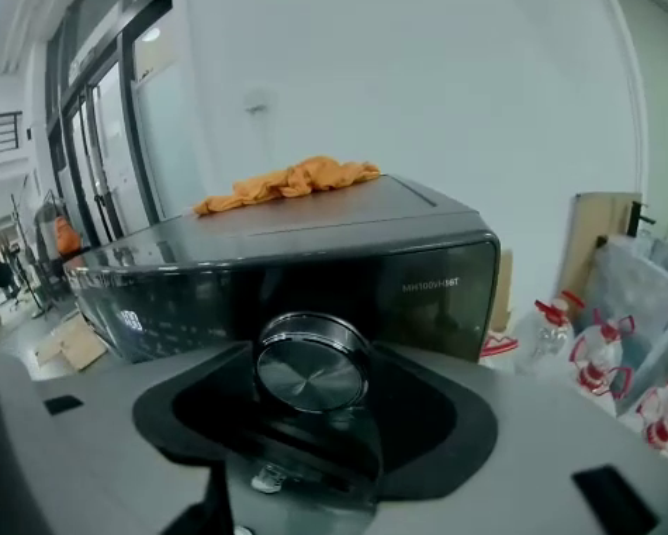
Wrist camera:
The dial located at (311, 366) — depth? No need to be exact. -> 4 in.
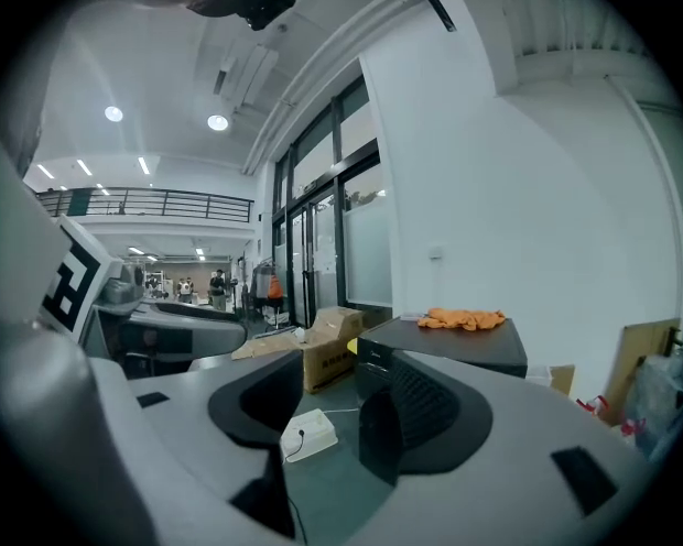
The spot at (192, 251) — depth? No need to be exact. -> 167 in.
